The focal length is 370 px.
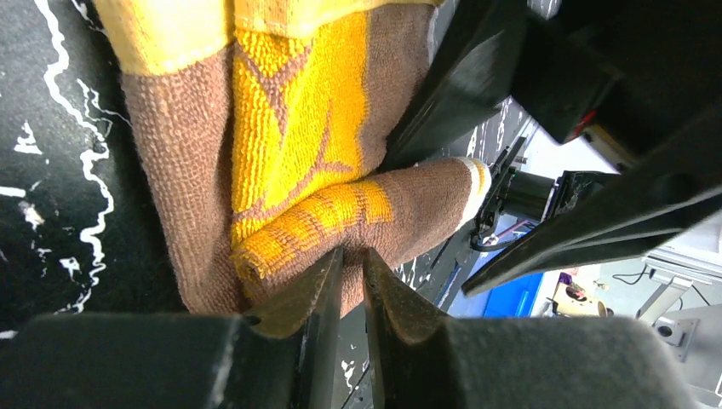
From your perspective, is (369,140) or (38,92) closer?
(38,92)

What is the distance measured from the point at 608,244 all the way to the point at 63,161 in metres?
0.186

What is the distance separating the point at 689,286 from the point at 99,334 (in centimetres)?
97.9

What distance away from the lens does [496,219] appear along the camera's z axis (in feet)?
1.582

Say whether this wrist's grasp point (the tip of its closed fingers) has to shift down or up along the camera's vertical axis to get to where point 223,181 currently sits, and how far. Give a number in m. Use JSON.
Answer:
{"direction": "up", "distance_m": 0.026}

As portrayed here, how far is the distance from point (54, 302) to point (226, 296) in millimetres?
44

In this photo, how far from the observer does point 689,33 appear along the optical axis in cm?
10.5

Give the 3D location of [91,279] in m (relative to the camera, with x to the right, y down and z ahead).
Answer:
(-0.066, 0.018, 0.092)

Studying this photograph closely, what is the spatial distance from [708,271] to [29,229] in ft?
3.033

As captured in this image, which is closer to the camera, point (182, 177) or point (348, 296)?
point (182, 177)

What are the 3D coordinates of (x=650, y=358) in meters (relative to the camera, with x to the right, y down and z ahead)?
(0.026, 0.013, 0.032)

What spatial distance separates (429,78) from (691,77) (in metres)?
0.084

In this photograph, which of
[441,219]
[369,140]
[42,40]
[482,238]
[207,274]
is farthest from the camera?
[482,238]

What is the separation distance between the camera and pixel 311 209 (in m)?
0.125

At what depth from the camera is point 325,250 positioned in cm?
12.8

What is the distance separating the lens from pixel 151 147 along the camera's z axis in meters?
0.083

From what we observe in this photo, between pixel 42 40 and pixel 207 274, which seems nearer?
pixel 42 40

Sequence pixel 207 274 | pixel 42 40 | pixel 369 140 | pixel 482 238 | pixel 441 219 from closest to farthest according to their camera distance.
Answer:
pixel 42 40, pixel 207 274, pixel 369 140, pixel 441 219, pixel 482 238

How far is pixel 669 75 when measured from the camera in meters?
0.115

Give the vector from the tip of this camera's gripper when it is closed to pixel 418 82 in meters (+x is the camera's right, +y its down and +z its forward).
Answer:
(0.030, -0.074, 0.013)

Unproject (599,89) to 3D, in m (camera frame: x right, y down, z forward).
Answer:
(0.092, -0.044, 0.137)

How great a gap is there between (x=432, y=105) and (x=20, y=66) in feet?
0.423

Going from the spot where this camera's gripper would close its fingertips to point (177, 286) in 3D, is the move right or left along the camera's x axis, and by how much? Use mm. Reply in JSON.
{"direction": "left", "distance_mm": 53}

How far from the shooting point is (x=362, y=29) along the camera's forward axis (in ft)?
0.412

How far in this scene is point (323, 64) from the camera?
11.5 centimetres

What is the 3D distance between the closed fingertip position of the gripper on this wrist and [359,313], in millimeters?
101

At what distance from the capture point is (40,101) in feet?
0.242
